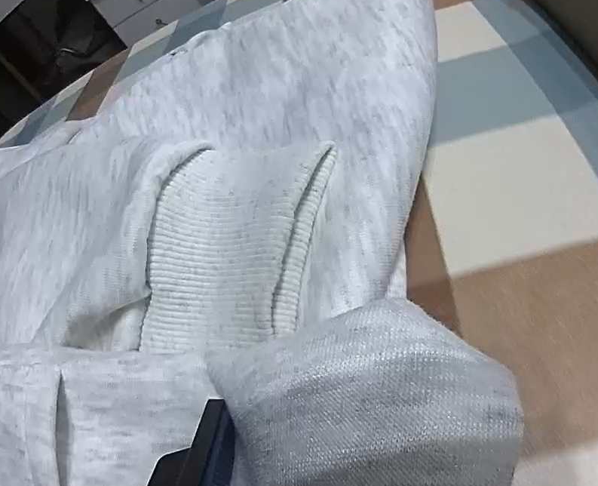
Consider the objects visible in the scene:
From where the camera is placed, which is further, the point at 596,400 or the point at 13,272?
the point at 13,272

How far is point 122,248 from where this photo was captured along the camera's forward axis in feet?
0.537

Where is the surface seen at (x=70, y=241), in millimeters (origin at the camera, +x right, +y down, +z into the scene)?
(-106, -3, 198)

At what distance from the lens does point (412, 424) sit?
79 mm

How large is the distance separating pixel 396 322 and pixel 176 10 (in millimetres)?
1646

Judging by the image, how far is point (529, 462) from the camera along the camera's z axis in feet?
0.321

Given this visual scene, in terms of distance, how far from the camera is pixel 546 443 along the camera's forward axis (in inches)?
3.89

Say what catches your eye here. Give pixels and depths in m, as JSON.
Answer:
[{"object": "ribbed cuff", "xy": [231, 241], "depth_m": 0.161}]

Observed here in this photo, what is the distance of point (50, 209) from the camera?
8.35 inches

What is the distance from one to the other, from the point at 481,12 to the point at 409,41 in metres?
0.071

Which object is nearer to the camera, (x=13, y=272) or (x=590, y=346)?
(x=590, y=346)

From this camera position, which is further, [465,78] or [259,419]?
[465,78]

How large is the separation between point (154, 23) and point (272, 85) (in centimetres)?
152.9

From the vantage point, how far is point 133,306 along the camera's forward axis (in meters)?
0.164

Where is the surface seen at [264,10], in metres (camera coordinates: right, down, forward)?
(-0.027, -0.189, 0.343)

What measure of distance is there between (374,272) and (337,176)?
4.1 centimetres

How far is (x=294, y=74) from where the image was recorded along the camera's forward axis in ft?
0.684

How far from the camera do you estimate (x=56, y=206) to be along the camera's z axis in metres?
0.211
